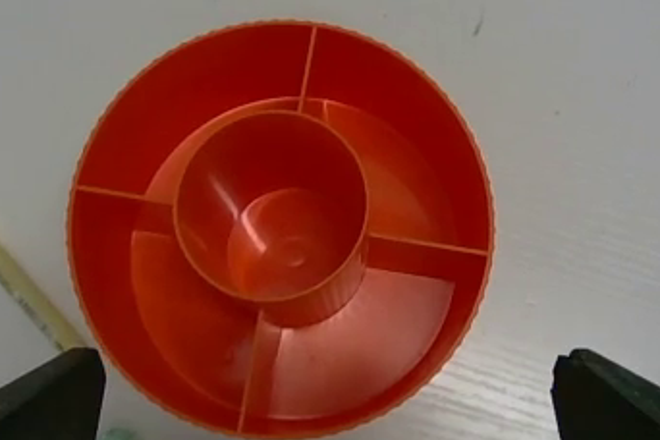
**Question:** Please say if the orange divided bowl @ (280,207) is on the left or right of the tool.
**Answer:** Hmm, left.

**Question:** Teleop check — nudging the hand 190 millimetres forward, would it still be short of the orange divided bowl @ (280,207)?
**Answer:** No

